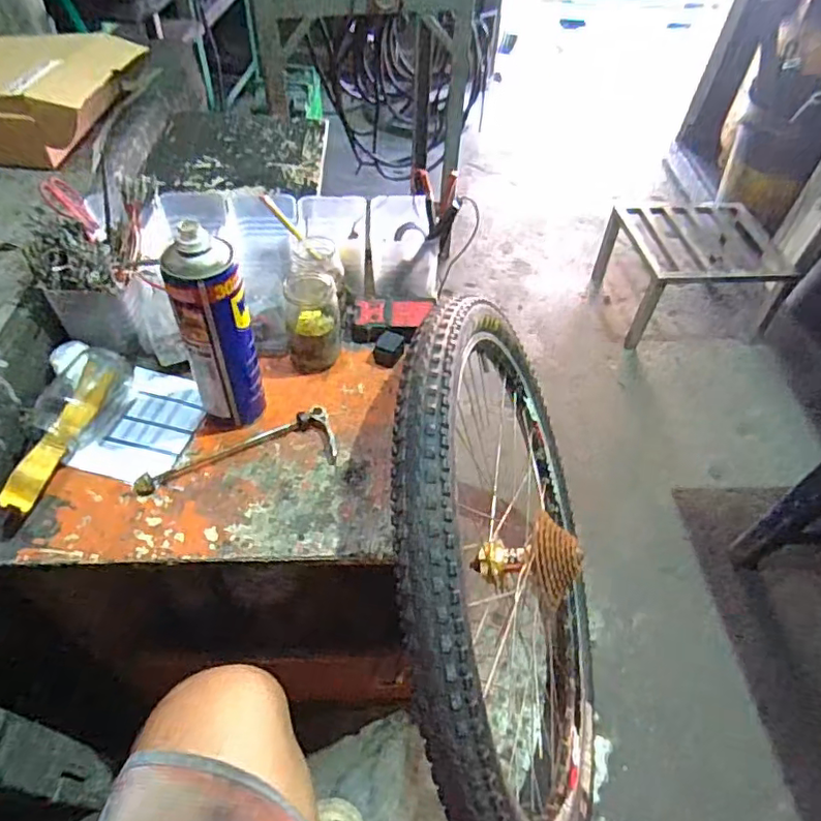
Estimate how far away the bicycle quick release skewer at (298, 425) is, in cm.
59.9
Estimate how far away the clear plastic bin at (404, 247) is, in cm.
76.7
